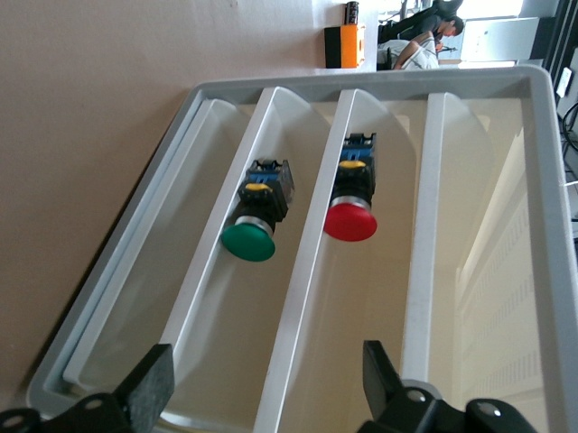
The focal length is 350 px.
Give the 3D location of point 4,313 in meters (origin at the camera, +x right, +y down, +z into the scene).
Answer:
(-0.163, 0.053, 0.196)

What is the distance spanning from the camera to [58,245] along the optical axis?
22.2cm

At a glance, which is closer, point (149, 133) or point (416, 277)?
point (416, 277)

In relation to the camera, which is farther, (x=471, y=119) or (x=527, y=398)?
(x=471, y=119)

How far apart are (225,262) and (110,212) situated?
0.096m

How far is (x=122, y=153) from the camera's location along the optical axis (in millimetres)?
260

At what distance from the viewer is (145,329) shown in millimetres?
246

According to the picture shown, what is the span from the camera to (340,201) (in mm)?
215

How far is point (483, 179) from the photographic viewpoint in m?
0.279

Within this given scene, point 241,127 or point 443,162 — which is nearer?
point 443,162

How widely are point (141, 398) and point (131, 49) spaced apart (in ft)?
0.791

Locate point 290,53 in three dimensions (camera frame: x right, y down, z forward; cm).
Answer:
(-0.2, -25.6, 53.5)

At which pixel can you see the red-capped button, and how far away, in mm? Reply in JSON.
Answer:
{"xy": [350, 215], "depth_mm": 211}

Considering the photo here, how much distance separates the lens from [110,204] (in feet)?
0.840

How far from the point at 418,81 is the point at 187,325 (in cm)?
22.7

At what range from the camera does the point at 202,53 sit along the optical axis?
335mm

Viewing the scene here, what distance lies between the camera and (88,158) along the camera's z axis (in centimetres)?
23.4

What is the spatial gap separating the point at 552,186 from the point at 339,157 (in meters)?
0.121

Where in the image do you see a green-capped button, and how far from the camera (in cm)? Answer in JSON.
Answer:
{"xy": [250, 236], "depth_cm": 22.8}
